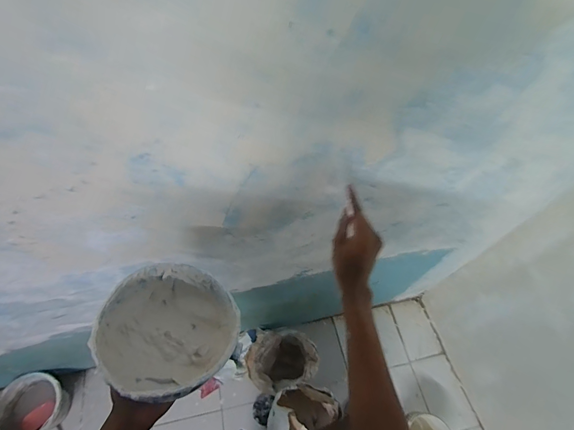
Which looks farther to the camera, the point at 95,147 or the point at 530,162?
the point at 530,162

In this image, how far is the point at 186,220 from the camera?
0.595 m

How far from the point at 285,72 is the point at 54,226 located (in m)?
0.475

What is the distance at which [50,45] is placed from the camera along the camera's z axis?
0.314 meters

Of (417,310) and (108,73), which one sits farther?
(417,310)

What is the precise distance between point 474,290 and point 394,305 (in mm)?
414

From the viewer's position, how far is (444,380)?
5.274 feet

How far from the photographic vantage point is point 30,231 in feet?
1.779

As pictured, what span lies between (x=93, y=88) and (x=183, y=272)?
29.1cm

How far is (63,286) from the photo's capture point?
0.757m

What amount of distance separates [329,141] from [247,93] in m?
0.171

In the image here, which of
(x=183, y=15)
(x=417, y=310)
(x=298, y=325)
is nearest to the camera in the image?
(x=183, y=15)

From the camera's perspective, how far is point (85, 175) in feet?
1.475

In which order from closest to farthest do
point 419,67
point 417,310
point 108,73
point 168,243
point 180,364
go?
point 108,73 → point 419,67 → point 180,364 → point 168,243 → point 417,310

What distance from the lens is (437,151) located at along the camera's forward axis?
58.3cm

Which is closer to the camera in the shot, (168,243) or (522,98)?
(522,98)

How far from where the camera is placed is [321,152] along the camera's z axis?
1.735 ft

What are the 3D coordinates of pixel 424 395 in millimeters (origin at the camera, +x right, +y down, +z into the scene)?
(677, 892, 1600)

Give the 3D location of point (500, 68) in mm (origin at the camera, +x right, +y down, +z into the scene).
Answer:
(287, -198, 438)

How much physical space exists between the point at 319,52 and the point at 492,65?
24.6 cm

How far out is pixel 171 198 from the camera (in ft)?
1.758

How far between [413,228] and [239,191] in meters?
0.554

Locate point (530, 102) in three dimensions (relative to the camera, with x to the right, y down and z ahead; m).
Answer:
(0.387, -0.179, 0.518)
